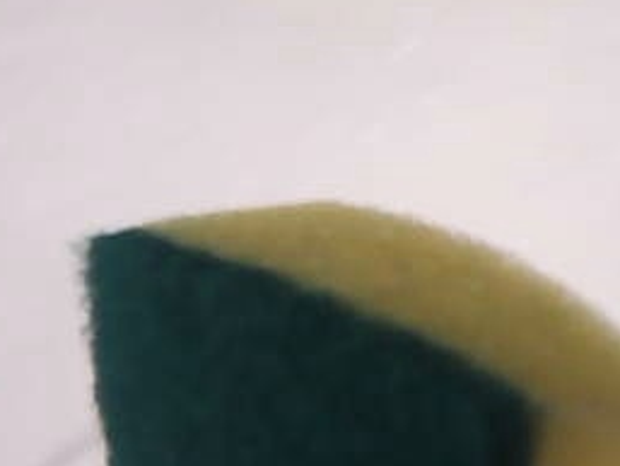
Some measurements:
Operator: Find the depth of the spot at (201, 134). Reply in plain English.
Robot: Its depth is about 380 mm.
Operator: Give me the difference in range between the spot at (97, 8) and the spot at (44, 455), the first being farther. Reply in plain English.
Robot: It's 100 mm deeper.
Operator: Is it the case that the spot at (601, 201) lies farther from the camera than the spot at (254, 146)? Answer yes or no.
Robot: No.
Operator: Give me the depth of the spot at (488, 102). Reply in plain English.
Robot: I'd estimate 339 mm.
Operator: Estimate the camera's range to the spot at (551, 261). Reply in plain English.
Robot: 302 mm.
